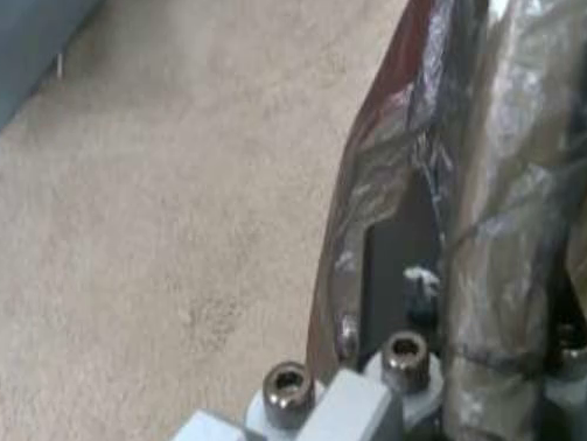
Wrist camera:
(1) From the viewpoint of this shot, is pixel 36,95 under 41in away? Write 1 for yes and 0 for no.
Solution: 1
(2) From the viewpoint of this shot, is pixel 356,19 under 35in away? Write 1 for yes and 0 for no.
Solution: 1
(3) From the viewpoint of this shot, is pixel 125,347 under 7in away? Write 1 for yes and 0 for no.
Solution: 0
(4) From the viewpoint of this shot, is pixel 1,117 under 30in away? Write 1 for yes and 0 for no.
Solution: 1
(5) From the viewpoint of this shot, is pixel 232,123 under 9.6in away? Write 1 for yes and 0 for no.
Solution: 0
(6) From the viewpoint of this shot, is pixel 180,159 under 40in away? Write 1 for yes and 0 for no.
Solution: 1
(7) I need the actual distance from pixel 180,159 to pixel 356,19, not the on-screen one.
Solution: 7.8in
(8) Estimate depth: pixel 374,191.
Solution: I'd say 6.2in.
